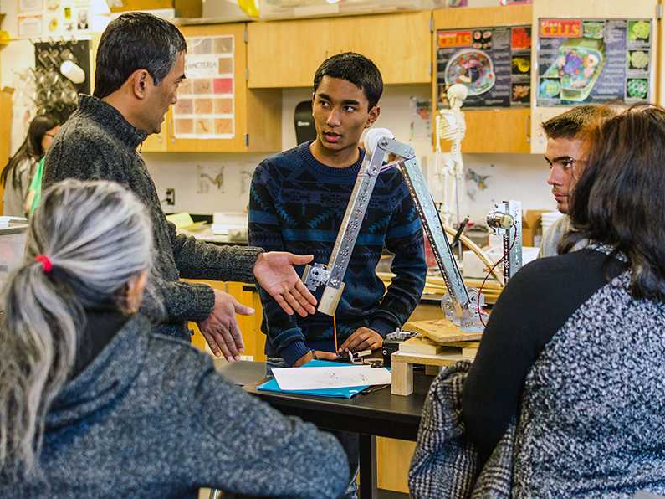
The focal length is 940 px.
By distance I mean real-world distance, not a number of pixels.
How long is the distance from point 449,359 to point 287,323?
25.0 inches

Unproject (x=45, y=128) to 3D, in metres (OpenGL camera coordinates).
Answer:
(-1.59, 0.67, -5.23)

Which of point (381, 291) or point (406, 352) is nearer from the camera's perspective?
point (406, 352)

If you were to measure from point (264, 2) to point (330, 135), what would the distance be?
2.55m

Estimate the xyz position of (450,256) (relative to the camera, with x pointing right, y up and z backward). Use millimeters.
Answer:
(271, -16, -2169)

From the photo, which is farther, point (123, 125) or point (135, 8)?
point (135, 8)

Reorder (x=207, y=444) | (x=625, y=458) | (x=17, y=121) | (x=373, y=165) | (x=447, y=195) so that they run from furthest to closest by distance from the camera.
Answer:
(x=17, y=121)
(x=447, y=195)
(x=373, y=165)
(x=625, y=458)
(x=207, y=444)

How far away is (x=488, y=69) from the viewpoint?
4610mm

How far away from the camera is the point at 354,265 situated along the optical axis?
2722mm

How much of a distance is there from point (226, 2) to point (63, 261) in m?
4.47

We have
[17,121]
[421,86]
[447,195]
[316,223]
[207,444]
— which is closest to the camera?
[207,444]

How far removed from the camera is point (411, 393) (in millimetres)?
2091

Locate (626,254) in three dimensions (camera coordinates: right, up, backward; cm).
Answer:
(49, -1, -157)

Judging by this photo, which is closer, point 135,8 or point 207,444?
point 207,444

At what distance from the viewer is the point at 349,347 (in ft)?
8.44

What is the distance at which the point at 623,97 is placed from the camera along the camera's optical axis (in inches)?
170

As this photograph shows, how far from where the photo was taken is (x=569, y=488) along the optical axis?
1.56 meters

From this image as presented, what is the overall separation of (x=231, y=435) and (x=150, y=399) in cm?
12

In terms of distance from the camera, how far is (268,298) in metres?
2.63

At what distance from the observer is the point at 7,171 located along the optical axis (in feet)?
18.4

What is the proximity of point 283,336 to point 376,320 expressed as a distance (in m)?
0.29

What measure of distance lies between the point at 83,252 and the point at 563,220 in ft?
6.07

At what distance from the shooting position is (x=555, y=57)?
14.4 feet
